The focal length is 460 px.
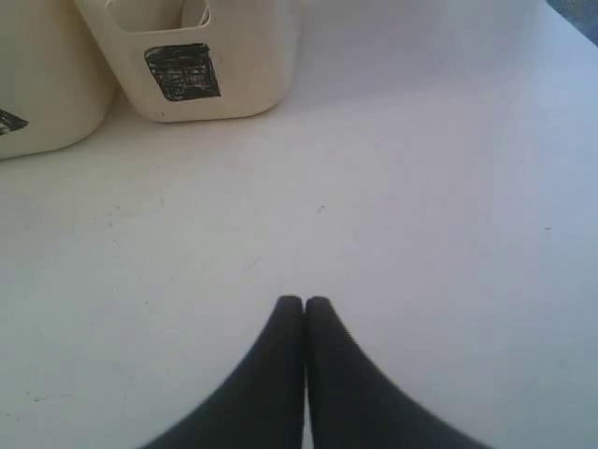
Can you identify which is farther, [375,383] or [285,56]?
[285,56]

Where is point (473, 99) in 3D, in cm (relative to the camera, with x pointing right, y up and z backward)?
(14.9, 9.0, -39.5)

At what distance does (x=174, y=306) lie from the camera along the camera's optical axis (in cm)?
29.8

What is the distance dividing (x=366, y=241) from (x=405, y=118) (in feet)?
0.45

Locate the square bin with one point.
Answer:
[186, 71]

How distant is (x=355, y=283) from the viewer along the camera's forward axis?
0.943ft

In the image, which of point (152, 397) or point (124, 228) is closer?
point (152, 397)

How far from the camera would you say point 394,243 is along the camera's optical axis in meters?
0.30

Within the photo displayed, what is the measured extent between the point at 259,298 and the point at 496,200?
0.17 m

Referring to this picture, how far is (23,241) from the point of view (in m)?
0.36

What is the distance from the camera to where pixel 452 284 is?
0.28 metres

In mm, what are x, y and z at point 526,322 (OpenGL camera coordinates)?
(124, -64, -254)

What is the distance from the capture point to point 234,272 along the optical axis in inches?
12.17

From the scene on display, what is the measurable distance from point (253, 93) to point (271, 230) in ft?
0.49

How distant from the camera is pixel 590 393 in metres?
0.22

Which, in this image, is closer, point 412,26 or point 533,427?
point 533,427

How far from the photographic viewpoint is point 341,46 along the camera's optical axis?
0.50 metres

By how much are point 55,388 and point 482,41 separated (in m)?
0.46
